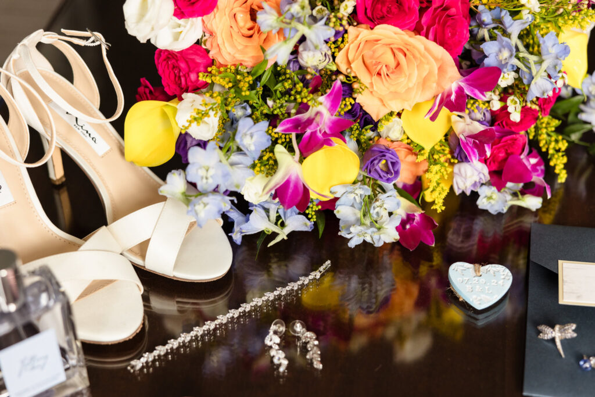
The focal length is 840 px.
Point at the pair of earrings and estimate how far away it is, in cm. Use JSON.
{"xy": [301, 342], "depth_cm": 57.7}
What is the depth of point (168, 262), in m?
0.605
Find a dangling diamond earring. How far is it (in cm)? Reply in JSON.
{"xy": [275, 345], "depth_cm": 57.2}
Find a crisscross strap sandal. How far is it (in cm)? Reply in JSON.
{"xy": [110, 168], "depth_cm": 67.7}
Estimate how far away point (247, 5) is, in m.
0.572
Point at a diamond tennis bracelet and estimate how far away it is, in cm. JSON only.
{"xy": [223, 319], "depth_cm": 59.1}
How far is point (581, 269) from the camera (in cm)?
61.2
